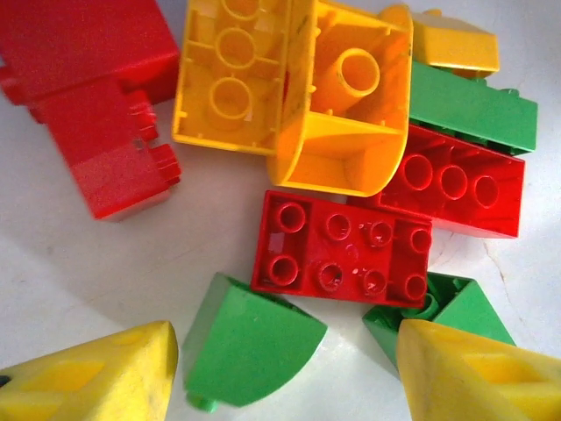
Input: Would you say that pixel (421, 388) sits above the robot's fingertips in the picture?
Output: no
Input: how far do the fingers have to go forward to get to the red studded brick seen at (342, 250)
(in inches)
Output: 1.1
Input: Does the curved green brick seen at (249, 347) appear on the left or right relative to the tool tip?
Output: left
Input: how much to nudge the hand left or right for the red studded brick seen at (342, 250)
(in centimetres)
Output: 1.8 right
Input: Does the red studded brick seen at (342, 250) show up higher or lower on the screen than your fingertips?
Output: higher
